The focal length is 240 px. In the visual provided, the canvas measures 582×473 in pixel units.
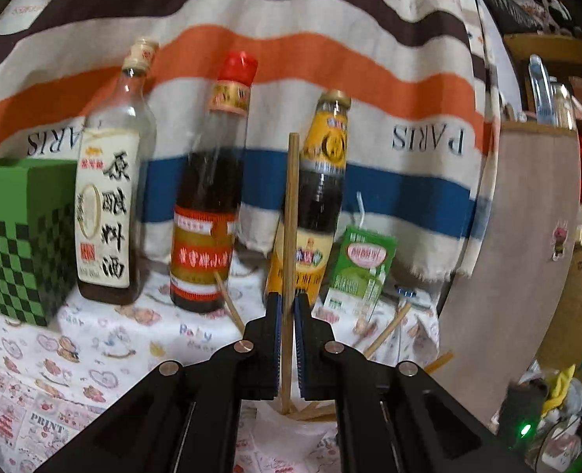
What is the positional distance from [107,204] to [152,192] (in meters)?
0.051

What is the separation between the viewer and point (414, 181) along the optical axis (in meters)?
0.275

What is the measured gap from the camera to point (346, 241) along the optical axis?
276mm

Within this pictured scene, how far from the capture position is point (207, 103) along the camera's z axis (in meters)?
0.190

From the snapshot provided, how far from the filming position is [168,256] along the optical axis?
0.750 feet

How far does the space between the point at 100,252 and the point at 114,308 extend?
56 mm

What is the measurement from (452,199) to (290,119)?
197mm

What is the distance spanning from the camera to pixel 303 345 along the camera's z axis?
0.083 m

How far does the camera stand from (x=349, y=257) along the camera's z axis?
10.96 inches

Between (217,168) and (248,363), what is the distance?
0.553ft

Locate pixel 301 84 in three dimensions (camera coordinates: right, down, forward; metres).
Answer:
(0.011, -0.153, 0.209)

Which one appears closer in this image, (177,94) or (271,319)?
(271,319)

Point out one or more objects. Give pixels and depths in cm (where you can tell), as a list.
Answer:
- curtain (286,54): 20.3 cm
- checkered box (15,235)
- chopstick (290,226)

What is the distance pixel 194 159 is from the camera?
19.1 cm

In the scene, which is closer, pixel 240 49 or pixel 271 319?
pixel 271 319

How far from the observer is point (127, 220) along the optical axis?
0.169 meters

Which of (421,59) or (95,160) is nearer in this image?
(95,160)

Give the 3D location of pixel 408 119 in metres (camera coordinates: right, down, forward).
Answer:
(0.163, -0.162, 0.276)
